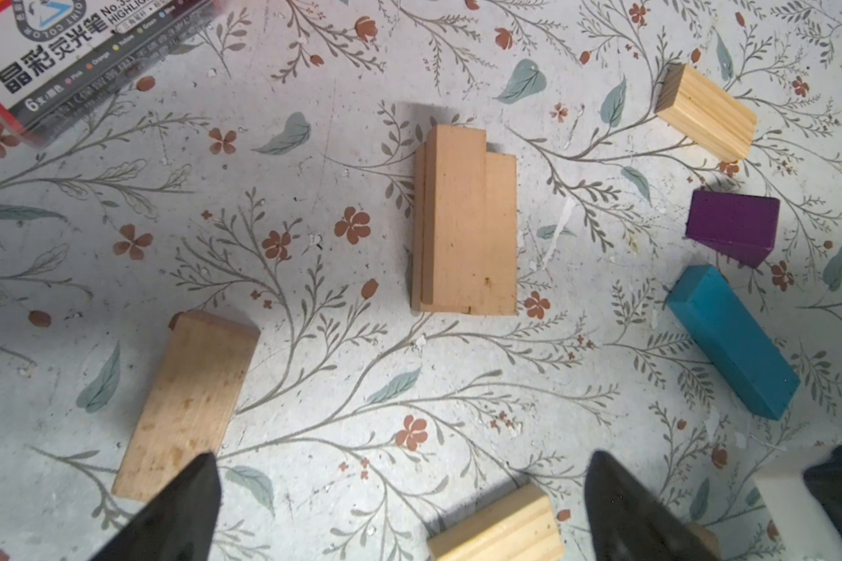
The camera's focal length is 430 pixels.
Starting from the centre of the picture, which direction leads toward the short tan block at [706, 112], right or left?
right
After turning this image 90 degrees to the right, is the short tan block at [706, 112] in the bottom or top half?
bottom
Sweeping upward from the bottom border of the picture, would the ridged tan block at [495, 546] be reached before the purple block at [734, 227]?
yes
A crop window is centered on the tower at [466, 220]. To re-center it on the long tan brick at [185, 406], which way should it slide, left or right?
left
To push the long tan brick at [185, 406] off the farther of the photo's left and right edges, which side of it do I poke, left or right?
left
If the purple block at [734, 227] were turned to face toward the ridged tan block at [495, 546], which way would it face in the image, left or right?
left
